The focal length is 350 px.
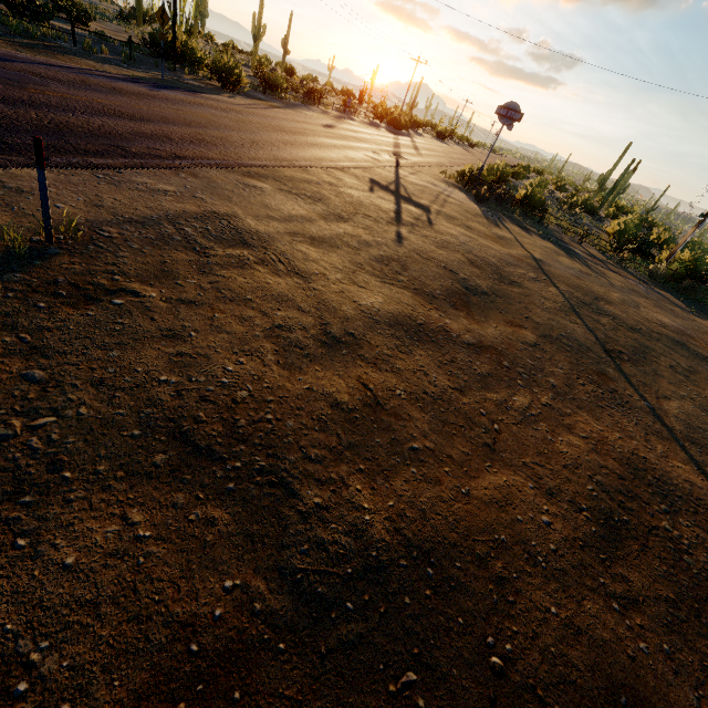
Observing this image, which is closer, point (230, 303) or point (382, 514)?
point (382, 514)

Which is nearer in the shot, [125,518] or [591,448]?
[125,518]

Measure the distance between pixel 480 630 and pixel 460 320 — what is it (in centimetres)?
506

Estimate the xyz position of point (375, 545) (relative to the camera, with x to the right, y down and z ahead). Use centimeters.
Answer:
(17, 151, 278)

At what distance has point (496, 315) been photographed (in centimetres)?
768

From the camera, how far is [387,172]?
16719mm

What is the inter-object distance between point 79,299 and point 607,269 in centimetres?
2054

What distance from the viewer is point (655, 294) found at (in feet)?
52.7

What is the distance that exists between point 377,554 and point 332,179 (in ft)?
37.4

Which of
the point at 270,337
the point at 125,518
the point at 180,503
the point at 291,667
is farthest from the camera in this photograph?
the point at 270,337

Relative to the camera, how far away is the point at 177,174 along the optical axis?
727 cm

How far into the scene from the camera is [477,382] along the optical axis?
17.6 ft

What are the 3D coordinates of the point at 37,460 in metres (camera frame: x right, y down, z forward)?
(-2.13, 0.72, 2.38)

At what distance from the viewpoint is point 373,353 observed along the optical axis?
15.7 ft

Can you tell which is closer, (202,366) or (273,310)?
(202,366)

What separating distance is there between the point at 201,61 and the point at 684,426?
27.2 metres

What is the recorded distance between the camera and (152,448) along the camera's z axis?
108 inches

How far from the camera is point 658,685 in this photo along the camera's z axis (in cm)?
287

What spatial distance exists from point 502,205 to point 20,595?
79.5ft

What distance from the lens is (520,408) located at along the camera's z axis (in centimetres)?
521

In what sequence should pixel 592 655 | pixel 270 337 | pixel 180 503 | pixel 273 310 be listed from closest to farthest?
pixel 180 503
pixel 592 655
pixel 270 337
pixel 273 310

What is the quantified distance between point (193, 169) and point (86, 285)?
5.18 meters

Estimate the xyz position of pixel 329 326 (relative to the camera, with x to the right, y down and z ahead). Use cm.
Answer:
(-34, -37, 481)
